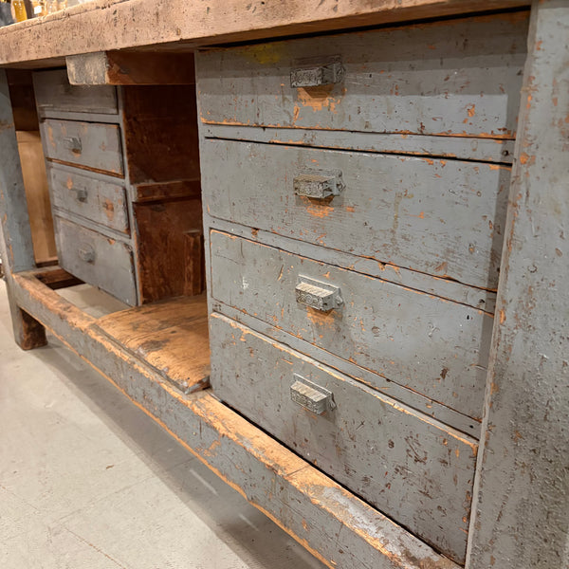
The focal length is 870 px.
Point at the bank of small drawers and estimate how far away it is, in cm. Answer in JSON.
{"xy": [363, 248], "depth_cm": 116.2}
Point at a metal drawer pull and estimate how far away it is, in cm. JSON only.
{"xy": [317, 75], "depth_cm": 112.6}
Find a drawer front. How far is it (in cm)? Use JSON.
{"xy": [375, 81], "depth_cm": 108.6}
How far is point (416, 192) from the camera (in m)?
1.077
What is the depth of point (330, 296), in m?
1.217
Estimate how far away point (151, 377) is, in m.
1.592
